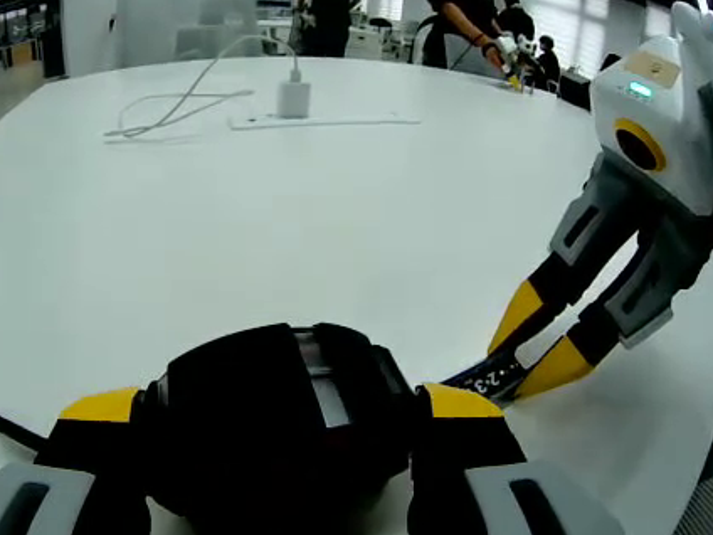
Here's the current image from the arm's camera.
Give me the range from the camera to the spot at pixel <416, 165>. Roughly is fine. about 16 inches
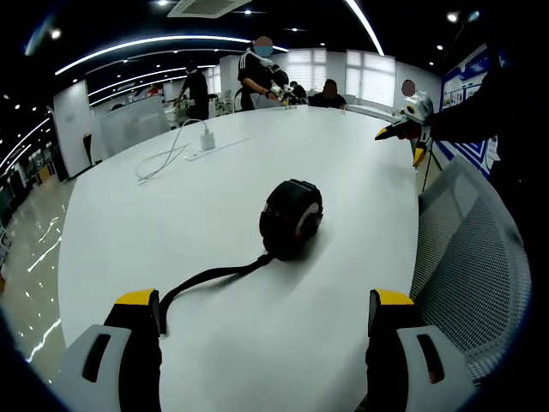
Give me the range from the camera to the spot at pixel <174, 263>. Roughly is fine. about 8 inches
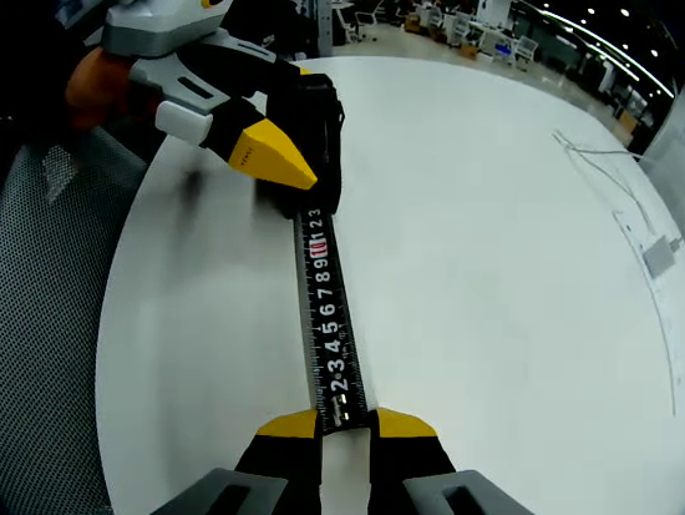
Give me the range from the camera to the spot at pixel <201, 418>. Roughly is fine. about 4 inches
